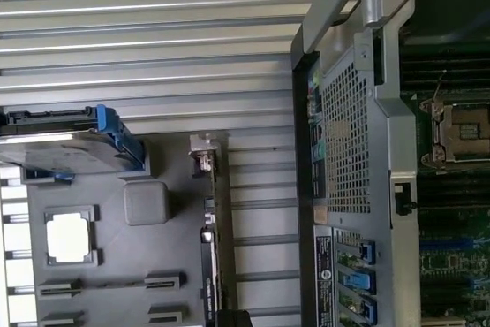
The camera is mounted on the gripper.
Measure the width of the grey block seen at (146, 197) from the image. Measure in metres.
Something like 0.029 metres.
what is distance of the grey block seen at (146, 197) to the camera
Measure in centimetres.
I'd say 23.4 centimetres.
